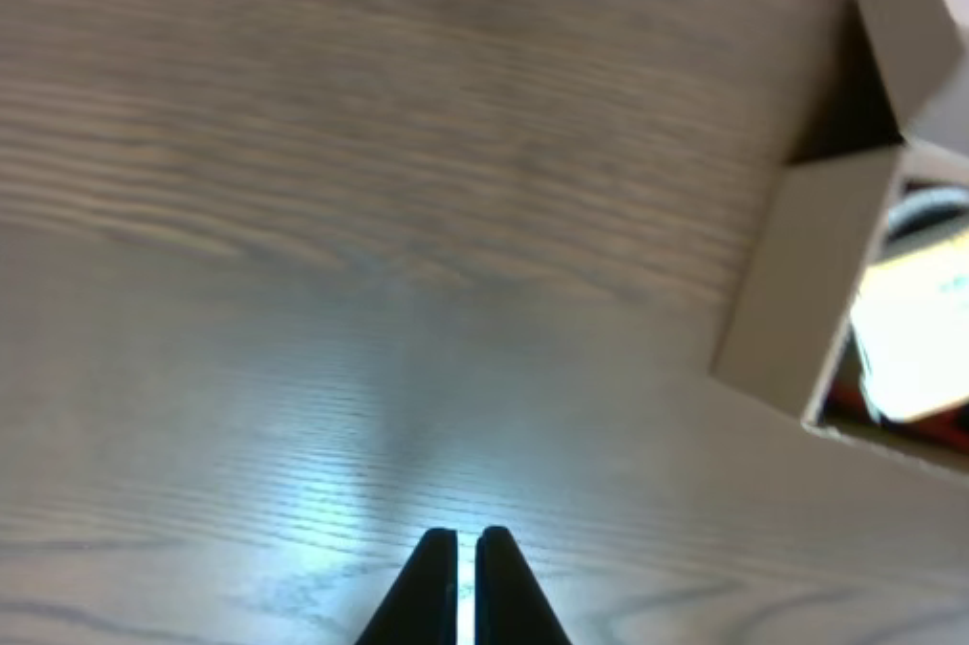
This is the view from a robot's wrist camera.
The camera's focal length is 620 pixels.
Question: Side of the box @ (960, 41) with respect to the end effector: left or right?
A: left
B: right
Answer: B

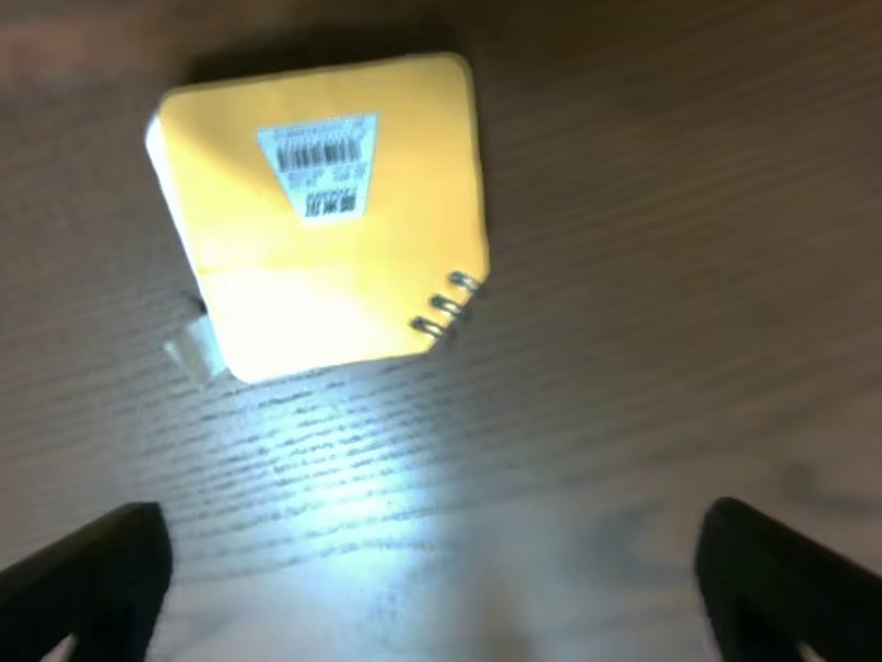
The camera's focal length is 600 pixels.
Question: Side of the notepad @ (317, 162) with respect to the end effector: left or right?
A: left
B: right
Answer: A

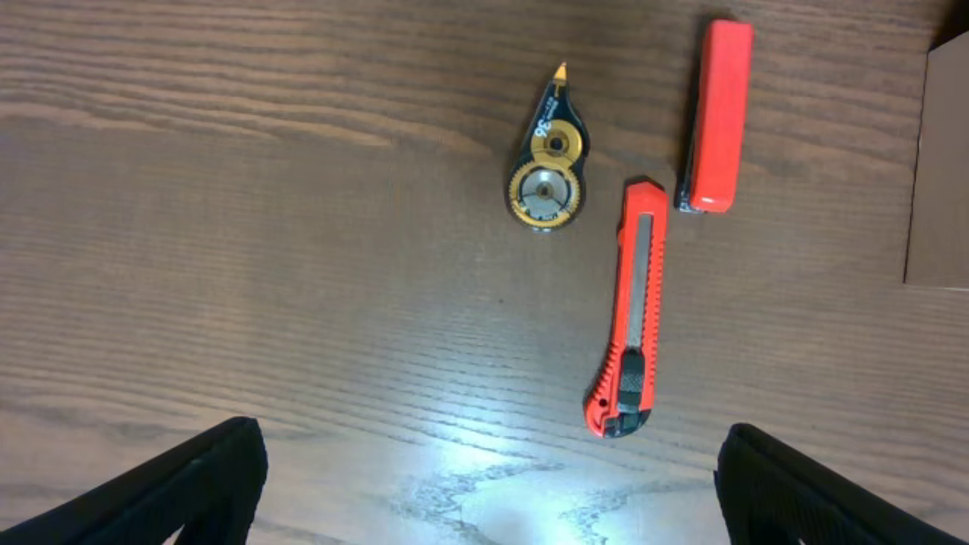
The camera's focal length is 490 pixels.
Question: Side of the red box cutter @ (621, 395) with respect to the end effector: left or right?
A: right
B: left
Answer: A

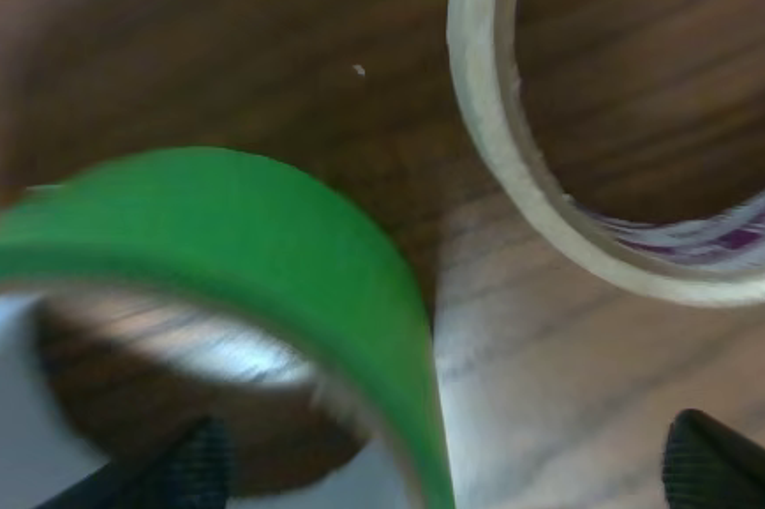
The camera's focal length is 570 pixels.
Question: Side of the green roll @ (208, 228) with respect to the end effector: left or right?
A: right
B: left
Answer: B

